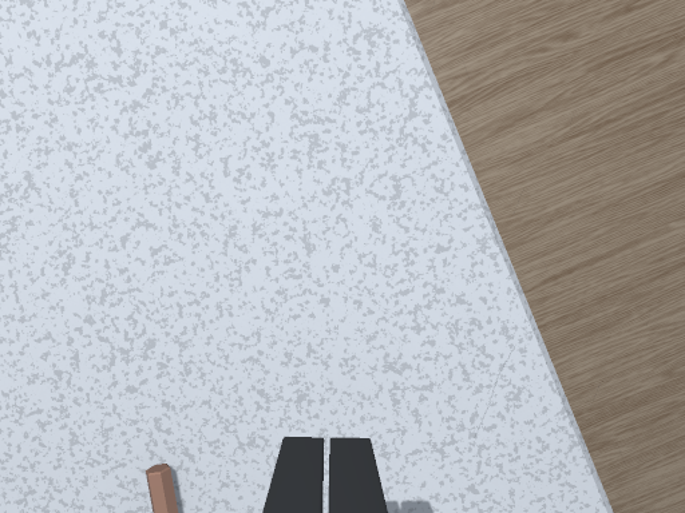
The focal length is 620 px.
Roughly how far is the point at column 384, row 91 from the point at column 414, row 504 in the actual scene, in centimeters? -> That's roughly 12 cm.
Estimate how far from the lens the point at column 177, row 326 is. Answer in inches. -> Depth: 7 in.
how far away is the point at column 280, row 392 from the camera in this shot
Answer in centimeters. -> Maybe 18 cm.
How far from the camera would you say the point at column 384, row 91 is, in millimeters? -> It's 171 mm away.
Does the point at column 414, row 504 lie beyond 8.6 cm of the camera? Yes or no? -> yes
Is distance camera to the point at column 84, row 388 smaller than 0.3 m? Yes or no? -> yes
